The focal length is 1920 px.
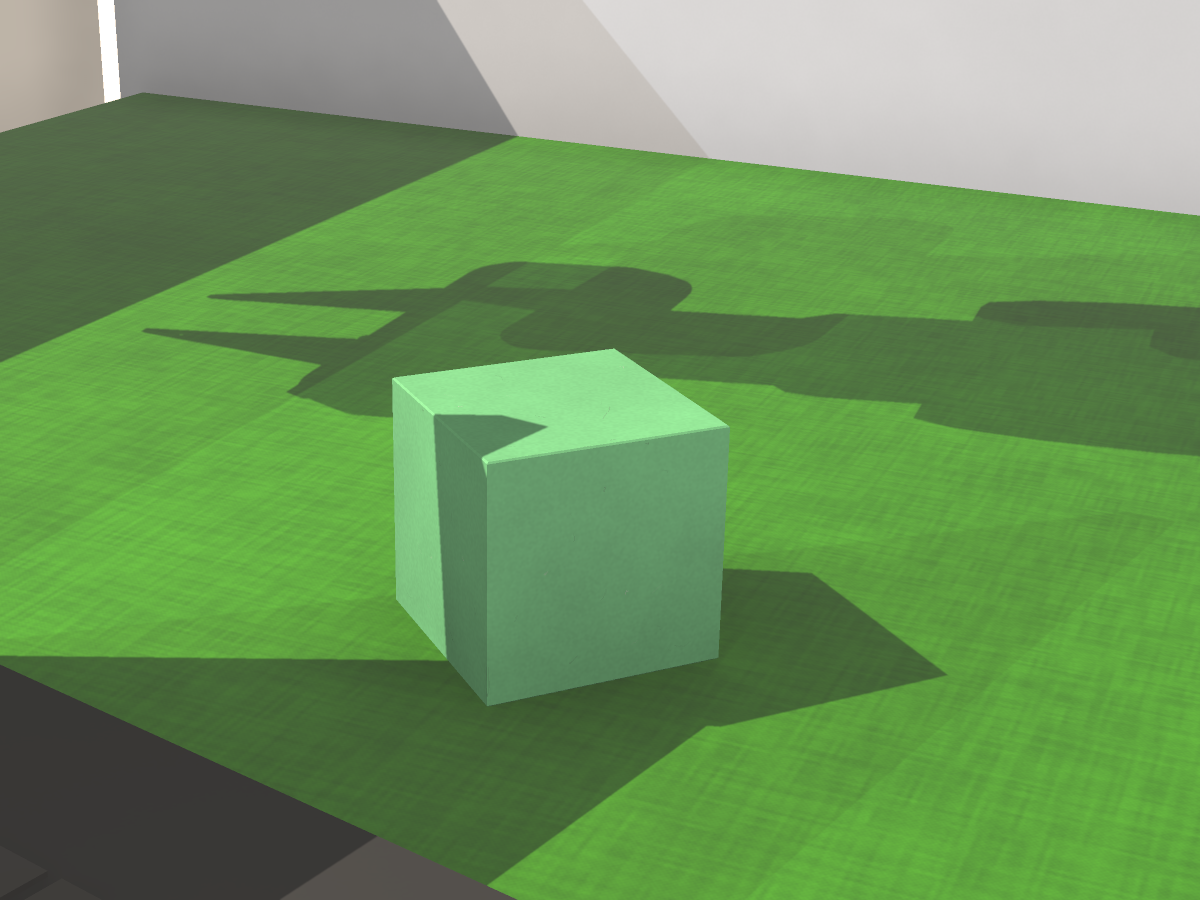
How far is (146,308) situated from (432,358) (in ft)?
0.308

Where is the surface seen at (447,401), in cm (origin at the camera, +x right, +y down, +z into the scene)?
(-2.8, -0.9, 35.0)

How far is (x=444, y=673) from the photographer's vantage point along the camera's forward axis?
35.1 cm

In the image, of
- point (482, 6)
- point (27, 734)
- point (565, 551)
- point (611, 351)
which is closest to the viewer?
point (27, 734)

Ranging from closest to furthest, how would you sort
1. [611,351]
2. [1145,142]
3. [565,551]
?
[565,551] → [611,351] → [1145,142]

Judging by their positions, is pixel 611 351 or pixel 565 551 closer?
pixel 565 551

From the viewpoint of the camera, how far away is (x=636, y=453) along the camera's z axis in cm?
33.5

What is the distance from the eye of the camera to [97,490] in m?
0.427

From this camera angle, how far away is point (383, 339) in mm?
531

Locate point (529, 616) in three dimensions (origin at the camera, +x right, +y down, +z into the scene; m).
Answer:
(-0.012, 0.029, 0.337)

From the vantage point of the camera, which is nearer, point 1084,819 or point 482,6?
point 1084,819

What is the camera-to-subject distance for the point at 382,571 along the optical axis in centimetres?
39.1

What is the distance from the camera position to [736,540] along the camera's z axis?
1.344 feet

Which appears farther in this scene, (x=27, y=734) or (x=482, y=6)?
(x=482, y=6)

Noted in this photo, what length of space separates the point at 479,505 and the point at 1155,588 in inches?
5.89

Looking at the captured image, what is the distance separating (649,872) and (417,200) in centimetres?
41.8

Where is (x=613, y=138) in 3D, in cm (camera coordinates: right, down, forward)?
(0.5, -12.4, 76.1)

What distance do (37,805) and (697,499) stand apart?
12.5 centimetres

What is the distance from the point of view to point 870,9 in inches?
27.69

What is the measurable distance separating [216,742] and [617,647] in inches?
2.87

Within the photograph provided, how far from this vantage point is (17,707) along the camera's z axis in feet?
1.024

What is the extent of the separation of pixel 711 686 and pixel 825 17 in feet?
1.377

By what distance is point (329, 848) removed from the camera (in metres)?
0.276
